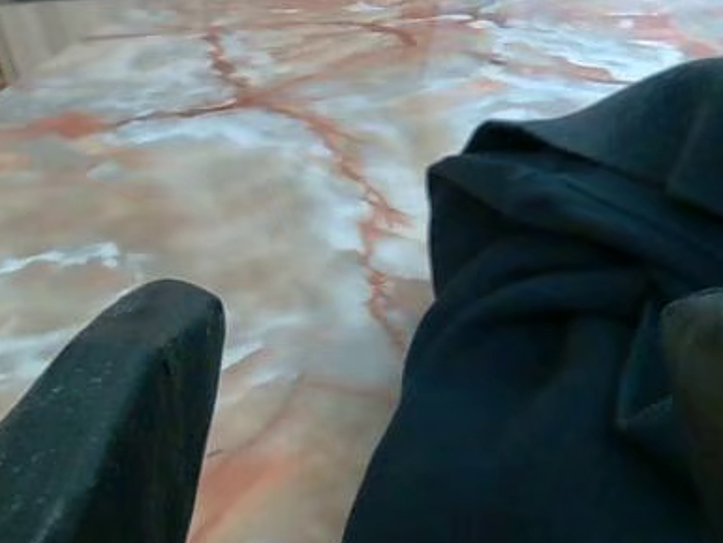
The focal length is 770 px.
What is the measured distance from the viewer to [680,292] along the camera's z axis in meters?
0.146

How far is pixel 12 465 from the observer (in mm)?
62

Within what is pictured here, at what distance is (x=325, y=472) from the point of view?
202 mm

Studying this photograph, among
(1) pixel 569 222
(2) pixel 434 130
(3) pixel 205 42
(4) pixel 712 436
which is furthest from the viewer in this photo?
(3) pixel 205 42

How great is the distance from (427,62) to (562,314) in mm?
388

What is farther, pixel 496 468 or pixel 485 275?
pixel 485 275

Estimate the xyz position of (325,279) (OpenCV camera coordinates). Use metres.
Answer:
(-0.013, 0.003, 0.287)

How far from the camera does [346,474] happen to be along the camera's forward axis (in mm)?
200

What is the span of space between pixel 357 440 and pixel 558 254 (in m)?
0.079

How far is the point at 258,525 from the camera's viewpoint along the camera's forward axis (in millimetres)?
189

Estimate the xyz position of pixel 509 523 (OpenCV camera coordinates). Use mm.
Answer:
(26, 44, 131)

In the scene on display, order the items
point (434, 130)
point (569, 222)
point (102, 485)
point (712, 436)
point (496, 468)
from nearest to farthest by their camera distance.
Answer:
point (102, 485) → point (712, 436) → point (496, 468) → point (569, 222) → point (434, 130)

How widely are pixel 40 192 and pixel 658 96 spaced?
315 mm

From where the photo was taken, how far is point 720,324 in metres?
0.085

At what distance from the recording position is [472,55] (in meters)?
0.533

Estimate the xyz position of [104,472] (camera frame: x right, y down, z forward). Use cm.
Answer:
(-2.1, 1.6, 6.3)

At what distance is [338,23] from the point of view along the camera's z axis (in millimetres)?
644

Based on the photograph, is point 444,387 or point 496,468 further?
point 444,387

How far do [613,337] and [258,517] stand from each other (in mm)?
98

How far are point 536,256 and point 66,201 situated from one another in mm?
269

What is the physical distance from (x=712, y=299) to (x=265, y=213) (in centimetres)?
26.6

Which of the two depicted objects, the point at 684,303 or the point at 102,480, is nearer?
the point at 102,480

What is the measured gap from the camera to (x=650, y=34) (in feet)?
1.767
